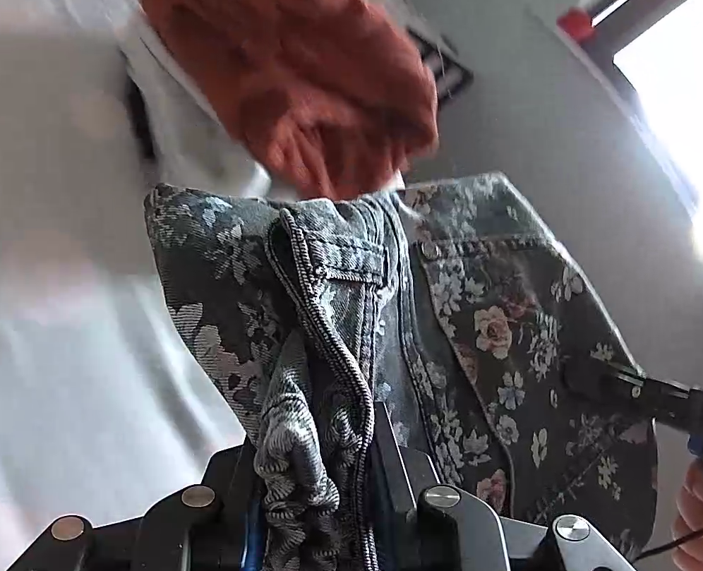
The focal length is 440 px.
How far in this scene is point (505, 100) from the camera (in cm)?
118.3

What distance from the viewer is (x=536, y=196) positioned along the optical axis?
1.188m

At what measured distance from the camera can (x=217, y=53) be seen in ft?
0.826

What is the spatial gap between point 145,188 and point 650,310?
1251 millimetres

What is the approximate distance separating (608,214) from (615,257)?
0.120 m

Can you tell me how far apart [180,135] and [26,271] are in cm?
14.4

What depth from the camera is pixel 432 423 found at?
0.485 feet

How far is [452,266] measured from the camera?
0.560 ft

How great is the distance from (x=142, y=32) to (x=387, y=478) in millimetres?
387

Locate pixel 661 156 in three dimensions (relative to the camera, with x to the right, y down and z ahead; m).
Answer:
(0.892, -0.377, 0.972)

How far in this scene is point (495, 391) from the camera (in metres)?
0.158

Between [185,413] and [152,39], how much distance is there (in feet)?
0.980

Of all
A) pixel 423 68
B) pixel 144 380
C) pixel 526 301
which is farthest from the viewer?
pixel 423 68

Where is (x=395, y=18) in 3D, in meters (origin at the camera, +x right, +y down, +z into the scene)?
(0.117, -0.645, 0.907)

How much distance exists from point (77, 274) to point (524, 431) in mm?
267

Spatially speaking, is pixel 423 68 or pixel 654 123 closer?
pixel 423 68

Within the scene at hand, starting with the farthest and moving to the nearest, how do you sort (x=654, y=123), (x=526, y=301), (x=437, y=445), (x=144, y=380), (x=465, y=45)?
(x=465, y=45) > (x=654, y=123) > (x=144, y=380) > (x=526, y=301) > (x=437, y=445)

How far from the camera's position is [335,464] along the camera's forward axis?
0.084m

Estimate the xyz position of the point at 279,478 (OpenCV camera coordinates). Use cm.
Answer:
(-1.3, 3.5, 7.3)

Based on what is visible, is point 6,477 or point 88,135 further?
point 88,135

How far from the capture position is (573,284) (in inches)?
7.63

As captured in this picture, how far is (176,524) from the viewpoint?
0.063 metres
